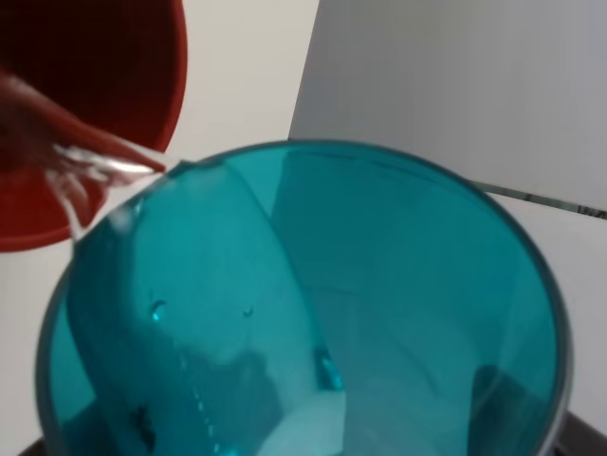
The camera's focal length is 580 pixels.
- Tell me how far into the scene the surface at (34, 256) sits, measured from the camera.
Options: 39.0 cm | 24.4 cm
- 24.4 cm
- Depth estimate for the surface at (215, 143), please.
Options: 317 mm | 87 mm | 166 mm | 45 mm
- 317 mm
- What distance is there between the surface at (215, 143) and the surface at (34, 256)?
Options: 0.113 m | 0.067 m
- 0.113 m
